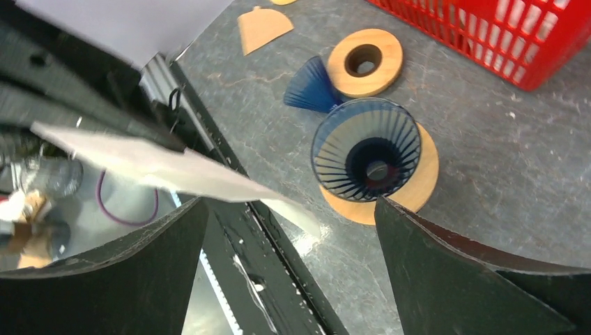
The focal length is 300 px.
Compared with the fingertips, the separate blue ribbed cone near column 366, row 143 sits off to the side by 7.8cm right.
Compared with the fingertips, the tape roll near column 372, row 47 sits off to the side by 13.1cm right.
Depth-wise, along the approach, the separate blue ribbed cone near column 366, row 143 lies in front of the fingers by 13.5cm.
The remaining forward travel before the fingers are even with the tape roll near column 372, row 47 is 37.4cm.
